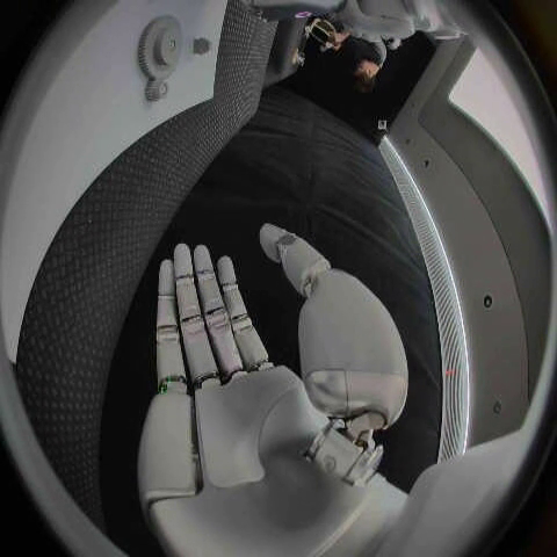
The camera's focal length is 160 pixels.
In the comparison between point column 145, row 176 and point column 157, row 179, the closer to the camera is point column 145, row 176.
